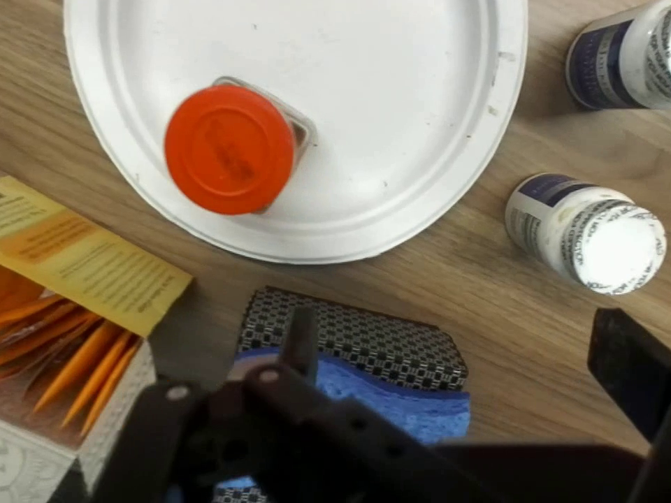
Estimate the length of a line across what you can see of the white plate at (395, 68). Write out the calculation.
Actual span ≈ 20.3 cm
Opposite edges: (96, 131), (504, 131)
Span in the image = 504 − 96 = 408 px
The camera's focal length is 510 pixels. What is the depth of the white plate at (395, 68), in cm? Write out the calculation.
Distance from the camera = focal length × actual span / span in the image = 510 × 20.3 / 408 = 25.4 cm
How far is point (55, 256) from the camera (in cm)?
23.2
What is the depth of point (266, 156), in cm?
17.3
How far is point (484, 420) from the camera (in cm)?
33.2
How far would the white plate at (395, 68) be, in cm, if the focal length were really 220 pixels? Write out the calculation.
Distance from the camera = focal length × actual span / span in the image = 220 × 20.3 / 408 = 10.9 cm
